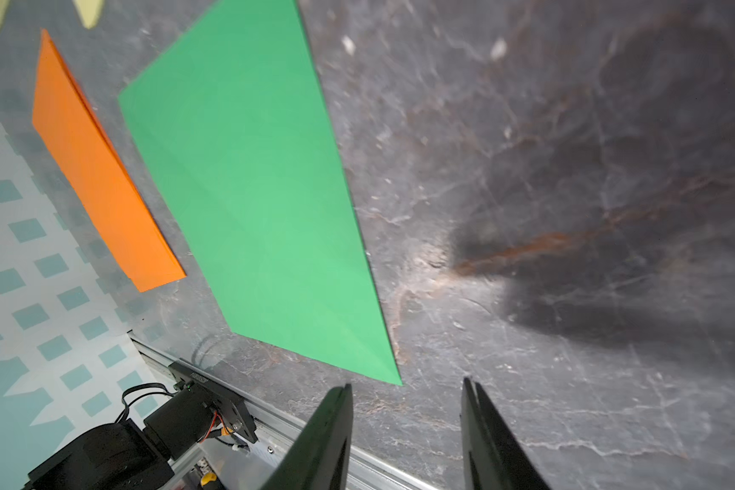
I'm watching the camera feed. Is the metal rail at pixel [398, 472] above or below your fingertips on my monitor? below
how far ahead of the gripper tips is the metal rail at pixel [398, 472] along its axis approx. 0.057 m
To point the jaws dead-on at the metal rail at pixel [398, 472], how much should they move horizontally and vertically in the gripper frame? left: 0.004 m / down: 0.145 m
